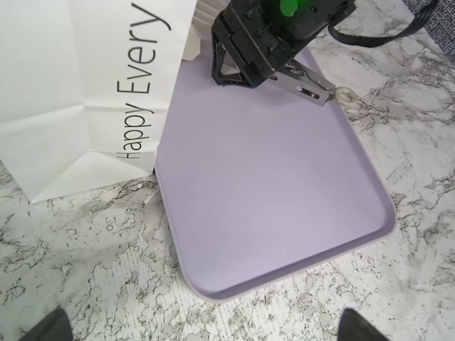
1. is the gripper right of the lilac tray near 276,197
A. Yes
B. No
B
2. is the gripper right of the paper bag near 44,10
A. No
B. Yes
B
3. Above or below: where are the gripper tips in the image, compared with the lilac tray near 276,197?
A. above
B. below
B
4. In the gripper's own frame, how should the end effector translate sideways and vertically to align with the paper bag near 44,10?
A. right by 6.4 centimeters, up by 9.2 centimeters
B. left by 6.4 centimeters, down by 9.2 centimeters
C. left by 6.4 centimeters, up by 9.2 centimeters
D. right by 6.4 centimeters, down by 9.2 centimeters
C
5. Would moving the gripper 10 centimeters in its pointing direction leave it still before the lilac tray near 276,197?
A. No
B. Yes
B
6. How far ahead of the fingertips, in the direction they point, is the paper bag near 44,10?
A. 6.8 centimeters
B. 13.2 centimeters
A
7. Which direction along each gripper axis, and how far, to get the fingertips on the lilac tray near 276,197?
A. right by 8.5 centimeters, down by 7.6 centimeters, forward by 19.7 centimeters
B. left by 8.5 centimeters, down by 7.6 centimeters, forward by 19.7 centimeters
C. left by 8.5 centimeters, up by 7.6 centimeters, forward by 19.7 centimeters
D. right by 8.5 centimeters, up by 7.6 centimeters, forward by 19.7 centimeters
A
